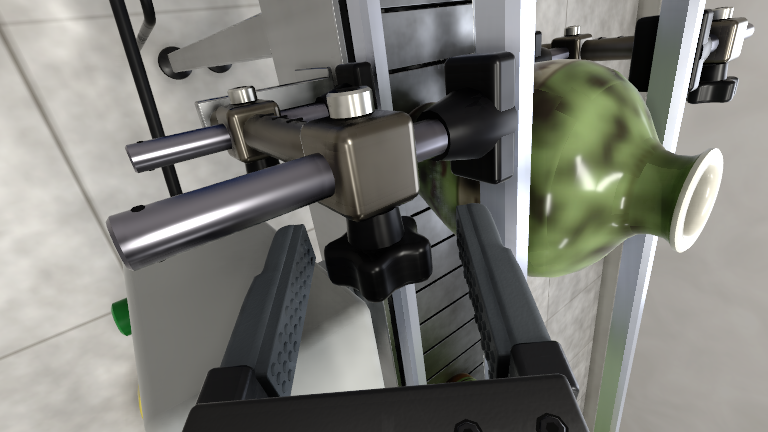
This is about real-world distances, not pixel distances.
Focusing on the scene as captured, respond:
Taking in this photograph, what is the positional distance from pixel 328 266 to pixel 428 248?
31 mm

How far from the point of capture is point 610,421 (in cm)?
33.8

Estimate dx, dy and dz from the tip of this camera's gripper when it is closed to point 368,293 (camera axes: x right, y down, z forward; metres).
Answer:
(-0.004, 0.016, -0.026)

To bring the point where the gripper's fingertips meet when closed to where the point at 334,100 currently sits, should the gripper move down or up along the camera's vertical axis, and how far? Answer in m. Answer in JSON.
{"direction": "up", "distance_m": 0.035}

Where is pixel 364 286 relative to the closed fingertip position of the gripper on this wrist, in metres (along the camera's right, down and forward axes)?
(-0.005, 0.014, -0.027)

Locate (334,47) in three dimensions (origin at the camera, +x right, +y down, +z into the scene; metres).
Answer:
(-0.032, -0.109, 0.240)

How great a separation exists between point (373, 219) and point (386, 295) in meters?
0.022

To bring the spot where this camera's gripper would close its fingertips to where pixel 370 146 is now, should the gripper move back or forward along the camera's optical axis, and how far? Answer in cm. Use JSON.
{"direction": "back", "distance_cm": 3.9}

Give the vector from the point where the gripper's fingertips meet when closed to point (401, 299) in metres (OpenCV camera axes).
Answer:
(0.013, 0.056, 0.141)

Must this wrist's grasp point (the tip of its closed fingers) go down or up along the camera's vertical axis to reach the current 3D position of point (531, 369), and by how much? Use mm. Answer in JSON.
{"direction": "down", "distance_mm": 25}

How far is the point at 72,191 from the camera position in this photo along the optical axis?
2.506ft

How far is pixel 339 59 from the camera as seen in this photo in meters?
0.240

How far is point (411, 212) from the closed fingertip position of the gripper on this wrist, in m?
0.179

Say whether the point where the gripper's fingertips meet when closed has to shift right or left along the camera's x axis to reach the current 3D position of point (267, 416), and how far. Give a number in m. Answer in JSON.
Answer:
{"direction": "left", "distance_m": 0.020}

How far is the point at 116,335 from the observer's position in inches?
34.85

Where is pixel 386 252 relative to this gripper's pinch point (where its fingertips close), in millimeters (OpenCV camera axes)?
(1, 5, -25)

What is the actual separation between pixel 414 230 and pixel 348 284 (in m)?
0.026

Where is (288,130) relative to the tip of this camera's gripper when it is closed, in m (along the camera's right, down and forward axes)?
(-0.033, -0.036, 0.000)

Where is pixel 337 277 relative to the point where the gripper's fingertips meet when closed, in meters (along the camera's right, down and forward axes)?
(-0.014, 0.013, -0.017)

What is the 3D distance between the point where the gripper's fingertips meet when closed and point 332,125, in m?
0.048
